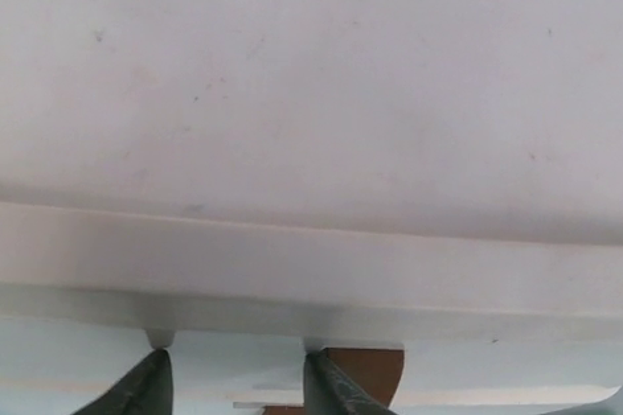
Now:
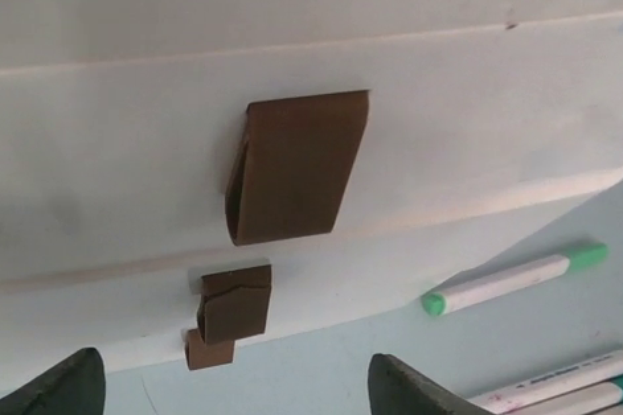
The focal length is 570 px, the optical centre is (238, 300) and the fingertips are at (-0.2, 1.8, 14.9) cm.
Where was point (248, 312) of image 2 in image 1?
out of view
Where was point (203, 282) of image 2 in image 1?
[265, 410]
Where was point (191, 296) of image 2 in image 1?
[252, 414]
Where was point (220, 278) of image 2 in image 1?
[278, 409]
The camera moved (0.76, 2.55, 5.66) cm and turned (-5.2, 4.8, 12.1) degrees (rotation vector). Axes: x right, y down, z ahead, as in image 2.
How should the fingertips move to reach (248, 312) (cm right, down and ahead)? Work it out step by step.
Same point in image 1: out of view, so can't triangulate
Depth ≈ 16.9 cm
Right of the camera = (x - centre x) × depth / focal length = (248 - 238) × 16.9 / 570 = 0.3 cm
Down from the camera = (y - centre y) × depth / focal length = (312 - 300) × 16.9 / 570 = 0.4 cm
Offset = (right, down, depth) - fingertips = (0.3, 0.4, 16.9) - (-0.2, 1.8, 14.9) = (0.5, -1.4, 2.0) cm
Is that point where the fingertips would close? no
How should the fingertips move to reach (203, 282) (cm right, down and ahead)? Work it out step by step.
Same point in image 1: (265, 410)
Lens distortion: small
With the camera's turn undone = (265, 410) rotated by (5.2, -4.8, -12.1) degrees = (234, 354)
Parallax in y = 354 - 282 = 72 px
Pixels from centre = 354 - 300 = 54 px
Depth = (focal length × move down - pixels from centre × move ahead) / parallax = (570 × 2.55 - 54 × 5.66) / 72 = (1453.5 - 305.64) / 72 = 1147.86 / 72 = 15.9 cm
Right of the camera = (x - centre x) × depth / focal length = (203 - 238) × 15.9 / 570 = -1.0 cm
Down from the camera = (y - centre y) × depth / focal length = (282 - 300) × 15.9 / 570 = -0.5 cm
Offset = (right, down, depth) - fingertips = (-1.0, -0.5, 15.9) - (-0.2, 1.8, 14.9) = (-0.8, -2.3, 1.0) cm
Is that point where the fingertips would close? no
